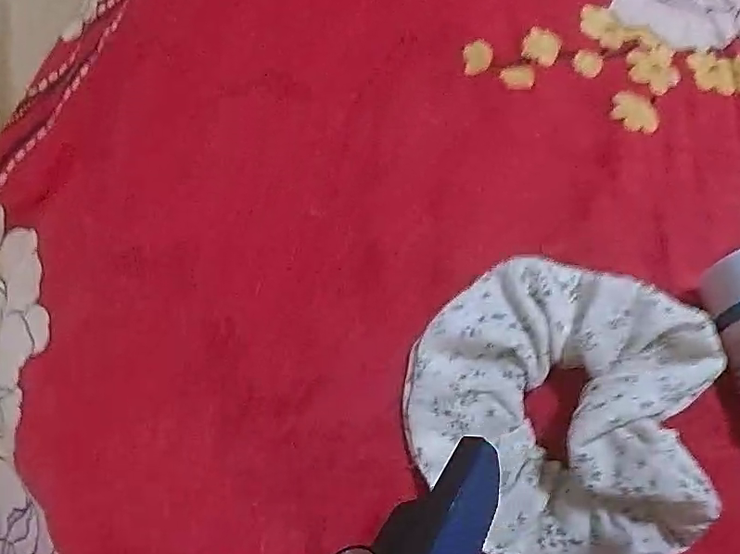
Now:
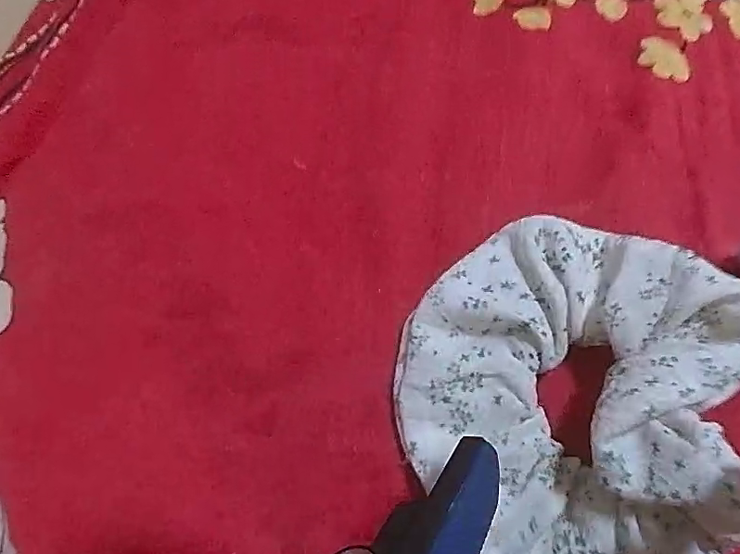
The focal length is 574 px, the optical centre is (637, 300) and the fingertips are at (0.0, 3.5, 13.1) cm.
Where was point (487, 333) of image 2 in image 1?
[481, 357]
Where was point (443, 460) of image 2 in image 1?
[443, 463]
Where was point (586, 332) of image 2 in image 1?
[564, 355]
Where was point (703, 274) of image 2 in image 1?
[661, 307]
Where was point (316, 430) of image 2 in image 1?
[332, 441]
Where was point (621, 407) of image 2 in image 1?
[592, 417]
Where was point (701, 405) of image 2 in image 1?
[660, 415]
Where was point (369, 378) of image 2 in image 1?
[381, 395]
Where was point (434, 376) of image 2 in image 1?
[437, 393]
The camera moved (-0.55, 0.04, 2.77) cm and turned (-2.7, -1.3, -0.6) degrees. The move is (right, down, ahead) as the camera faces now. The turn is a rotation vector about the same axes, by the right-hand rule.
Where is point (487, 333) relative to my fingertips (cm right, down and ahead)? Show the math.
Match in image 1: (481, 357)
Lens distortion: small
Without the rotation = (481, 357) rotated by (2.7, 1.3, 0.6) degrees = (495, 328)
Disparity in x = 495 - 487 = 8 px, too small to triangulate
Estimated depth: about 14.4 cm
Right of the camera = (x - centre x) * depth / focal length = (487 - 637) * 14.4 / 574 = -3.8 cm
Down from the camera = (y - centre y) * depth / focal length = (333 - 300) * 14.4 / 574 = 0.8 cm
Offset = (right, down, depth) - fingertips = (-3.8, 0.8, 14.4) - (0.0, 3.5, 13.1) = (-3.8, -2.7, 1.3) cm
Would closing now pinch that exact spot? no
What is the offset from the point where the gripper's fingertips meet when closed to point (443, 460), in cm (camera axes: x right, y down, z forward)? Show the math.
Match in image 1: (443, 463)
Lens distortion: too large to triangulate
Estimated depth: about 13.4 cm
Right of the camera: about -4.9 cm
Down from the camera: about 4.0 cm
Offset = (right, down, depth) - fingertips = (-4.9, 4.0, 13.4) - (0.0, 3.5, 13.1) = (-4.9, 0.5, 0.3) cm
Would closing now pinch that exact spot? maybe
